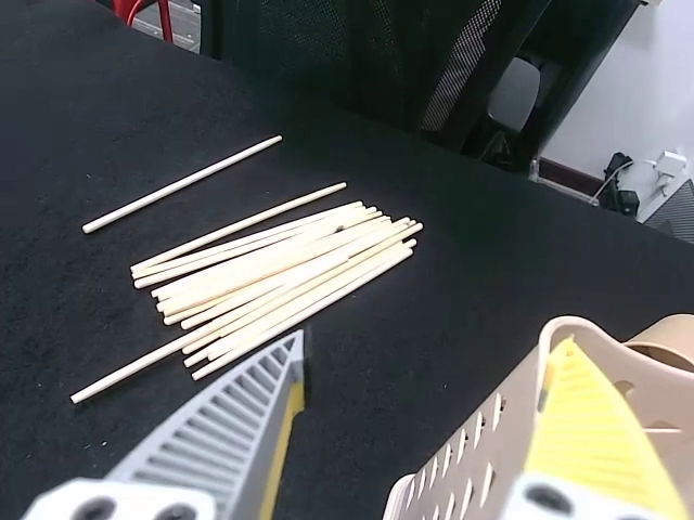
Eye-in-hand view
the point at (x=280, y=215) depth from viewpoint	422 millimeters
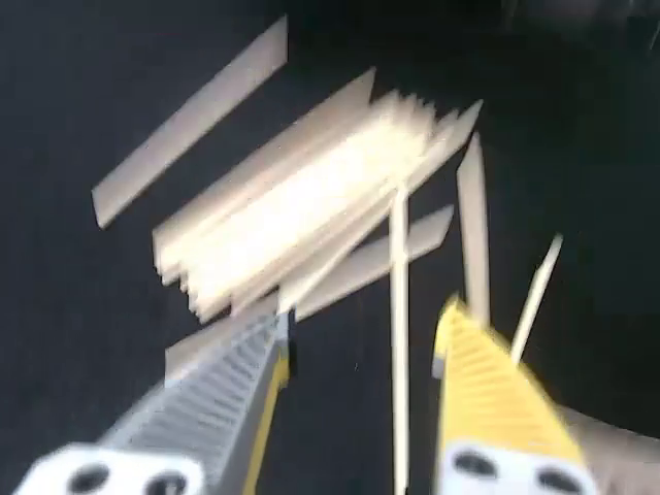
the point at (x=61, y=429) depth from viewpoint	281 millimeters
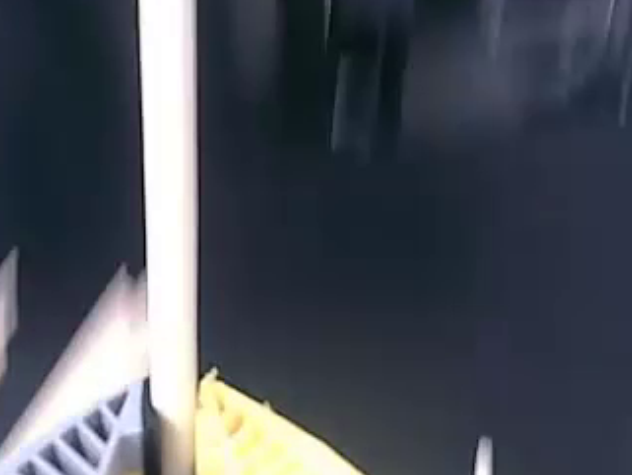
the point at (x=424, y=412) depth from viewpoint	462 millimeters
